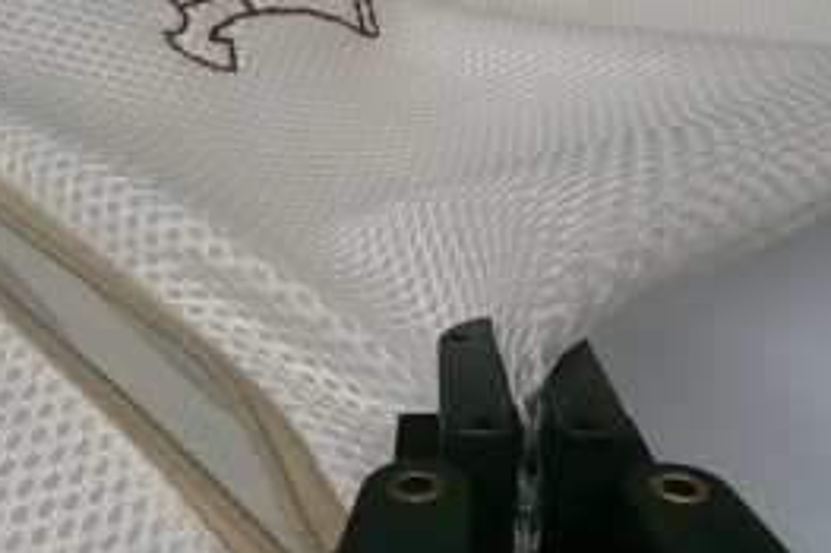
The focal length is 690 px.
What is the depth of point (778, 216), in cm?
12.7
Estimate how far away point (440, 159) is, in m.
0.205
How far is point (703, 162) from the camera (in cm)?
13.0
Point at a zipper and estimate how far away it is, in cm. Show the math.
Position in the image: (17, 244)
Endpoints: (12, 319), (87, 246)
Size in pixels = √((87 − 12)² + (319 − 246)²) = 105 px
Actual size ≈ 2.3 cm
Depth = focal length × actual size / size in pixels = 690 × 2.3 / 105 = 15.1 cm
